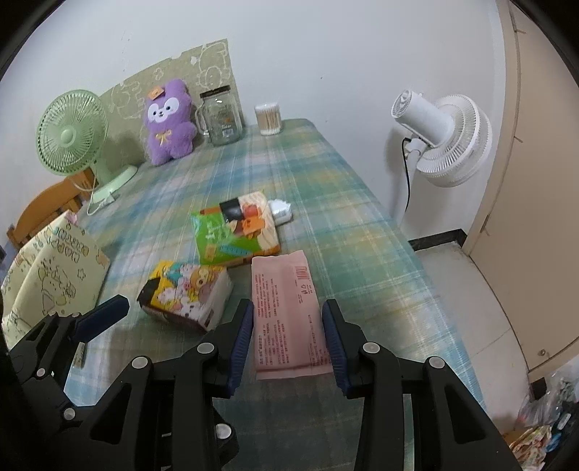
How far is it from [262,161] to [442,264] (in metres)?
1.090

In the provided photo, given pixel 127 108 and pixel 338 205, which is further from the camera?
pixel 127 108

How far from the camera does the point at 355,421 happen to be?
9.8cm

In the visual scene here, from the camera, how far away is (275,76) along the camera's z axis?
0.457 m

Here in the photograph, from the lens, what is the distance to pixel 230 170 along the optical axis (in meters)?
0.348

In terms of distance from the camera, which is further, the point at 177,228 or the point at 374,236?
the point at 177,228

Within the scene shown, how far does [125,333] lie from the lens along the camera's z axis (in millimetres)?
159

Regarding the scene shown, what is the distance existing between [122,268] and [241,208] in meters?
0.179

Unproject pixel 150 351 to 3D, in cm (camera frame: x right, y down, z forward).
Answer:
(-11.4, 8.5, 14.6)

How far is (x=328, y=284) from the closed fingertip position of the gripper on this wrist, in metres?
0.052

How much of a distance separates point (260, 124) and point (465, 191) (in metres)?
0.985

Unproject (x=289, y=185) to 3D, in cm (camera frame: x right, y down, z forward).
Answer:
(0.2, -8.3, 28.3)

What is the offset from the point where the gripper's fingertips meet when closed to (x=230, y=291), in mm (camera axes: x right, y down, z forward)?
(-48, -2, 47)

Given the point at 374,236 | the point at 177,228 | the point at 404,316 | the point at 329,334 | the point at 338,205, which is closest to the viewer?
the point at 329,334

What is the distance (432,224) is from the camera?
939mm

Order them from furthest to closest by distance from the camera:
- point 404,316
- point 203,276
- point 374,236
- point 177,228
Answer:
1. point 177,228
2. point 374,236
3. point 203,276
4. point 404,316

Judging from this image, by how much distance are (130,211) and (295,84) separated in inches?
19.89

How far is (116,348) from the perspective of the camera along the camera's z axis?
0.148m

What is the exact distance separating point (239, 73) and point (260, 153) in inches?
11.78

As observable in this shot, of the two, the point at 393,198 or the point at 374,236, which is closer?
the point at 374,236

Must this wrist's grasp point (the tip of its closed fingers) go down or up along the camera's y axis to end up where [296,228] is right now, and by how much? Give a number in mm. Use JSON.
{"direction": "up", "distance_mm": 57}

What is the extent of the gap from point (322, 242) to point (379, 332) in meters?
0.097

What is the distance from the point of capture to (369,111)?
1.780 feet

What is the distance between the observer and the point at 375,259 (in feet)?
0.587

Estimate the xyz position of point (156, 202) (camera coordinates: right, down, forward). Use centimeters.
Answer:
(-22.3, -7.9, 32.6)

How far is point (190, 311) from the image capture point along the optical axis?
0.142 metres

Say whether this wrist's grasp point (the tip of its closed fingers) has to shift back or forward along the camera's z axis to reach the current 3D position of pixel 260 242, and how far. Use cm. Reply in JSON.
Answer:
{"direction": "forward", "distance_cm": 5.8}
